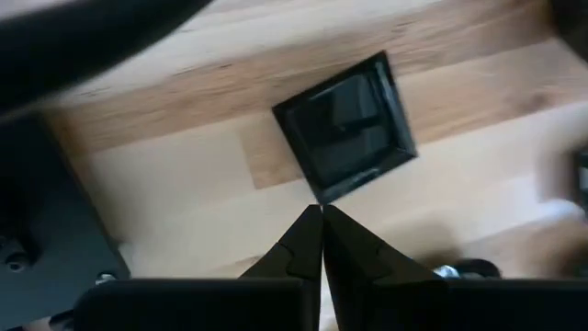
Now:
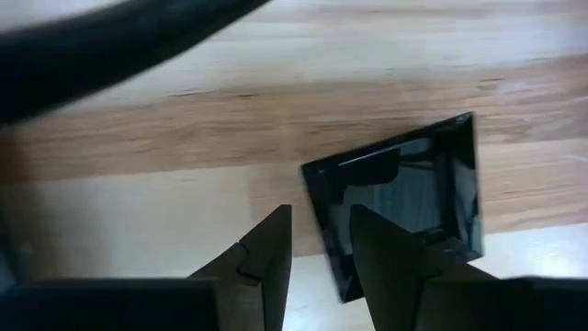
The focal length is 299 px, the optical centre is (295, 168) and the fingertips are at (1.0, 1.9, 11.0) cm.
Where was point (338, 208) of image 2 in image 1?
[307, 140]
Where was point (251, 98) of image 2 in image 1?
[228, 68]
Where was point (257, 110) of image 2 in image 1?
[235, 76]
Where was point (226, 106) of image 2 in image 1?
[212, 76]
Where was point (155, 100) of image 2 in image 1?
[161, 80]
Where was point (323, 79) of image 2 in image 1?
[279, 44]
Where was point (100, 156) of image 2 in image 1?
[130, 128]
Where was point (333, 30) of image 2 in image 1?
[280, 8]
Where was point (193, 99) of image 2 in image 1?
[187, 75]
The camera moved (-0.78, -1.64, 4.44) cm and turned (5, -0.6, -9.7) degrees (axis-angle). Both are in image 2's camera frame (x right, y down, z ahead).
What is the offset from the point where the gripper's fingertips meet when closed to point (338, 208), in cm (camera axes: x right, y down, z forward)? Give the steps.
In image 1: (307, 140)
Lens distortion: small
Without the rotation = (307, 140) rotated by (-5, 0.6, 9.7) degrees = (312, 169)
Shift in y = 169 − 208 = -39 px
Pixels from centre = 169 − 168 = 1 px
Depth = (focal length × move down − pixels from centre × move ahead) ÷ shift = (299 × (-1.64) − 1 × 4.44) ÷ (-39) = (-490.36 − 4.44) ÷ (-39) = -494.8 ÷ (-39) = 12.7 cm
Right of the camera = (x − centre x) × depth ÷ focal length = (338 − 295) × 12.7 ÷ 299 = 1.8 cm
Down from the camera = (y − centre y) × depth ÷ focal length = (208 − 168) × 12.7 ÷ 299 = 1.7 cm
From the fingertips = (right, down, depth) − fingertips = (1.8, 1.7, 12.7) − (1.0, 1.9, 11.0) = (0.8, -0.2, 1.7) cm
Is that point where the fingertips would close? no
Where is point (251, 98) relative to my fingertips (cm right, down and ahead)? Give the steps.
In image 1: (228, 68)
Lens distortion: small, but there's too little parallax to triangulate reliably
Estimated depth ≈ 10.5 cm
Right of the camera = (x − centre x) × depth ÷ focal length = (251 − 295) × 10.5 ÷ 299 = -1.5 cm
Down from the camera = (y − centre y) × depth ÷ focal length = (98 − 168) × 10.5 ÷ 299 = -2.5 cm
From the fingertips = (right, down, depth) − fingertips = (-1.5, -2.5, 10.5) − (1.0, 1.9, 11.0) = (-2.5, -4.4, -0.5) cm
Is that point where the fingertips would close? no
